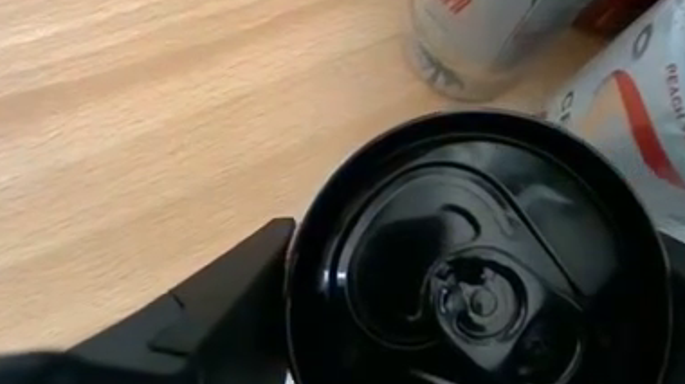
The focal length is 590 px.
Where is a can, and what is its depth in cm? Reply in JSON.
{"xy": [478, 274], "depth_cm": 9.1}
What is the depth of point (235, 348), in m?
0.074
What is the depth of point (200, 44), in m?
0.247
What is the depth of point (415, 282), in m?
0.092
